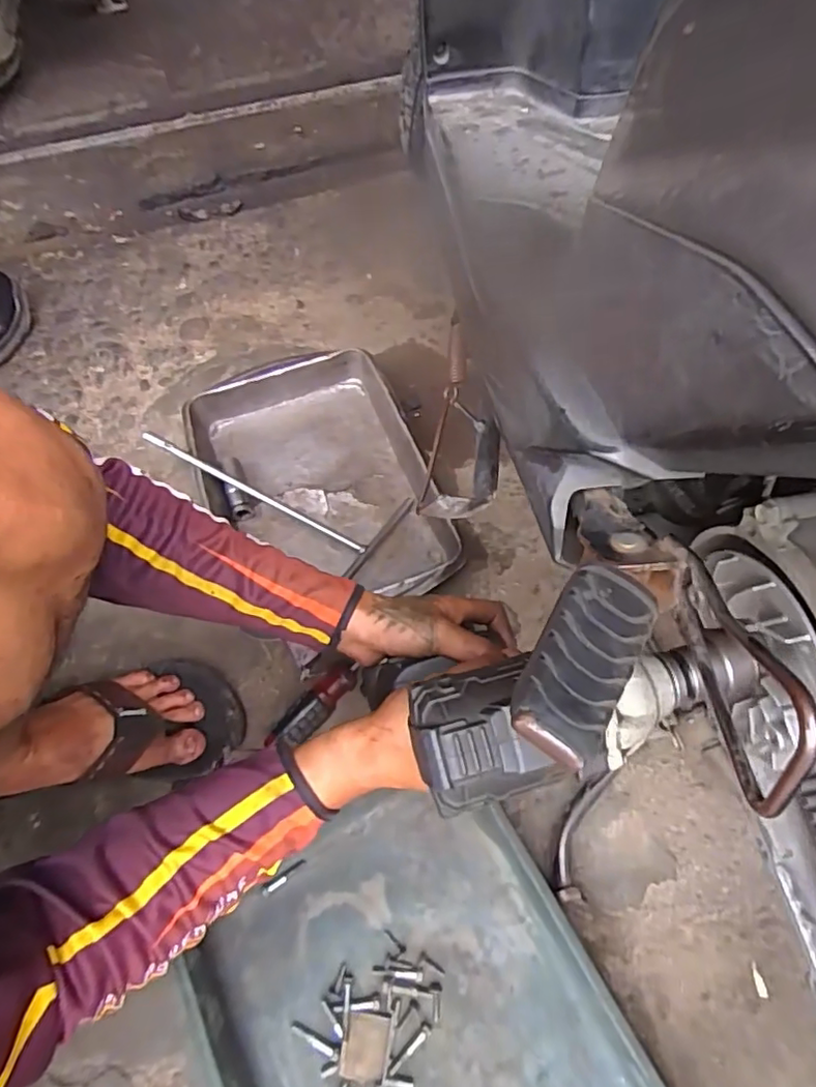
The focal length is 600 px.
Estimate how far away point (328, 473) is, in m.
0.674
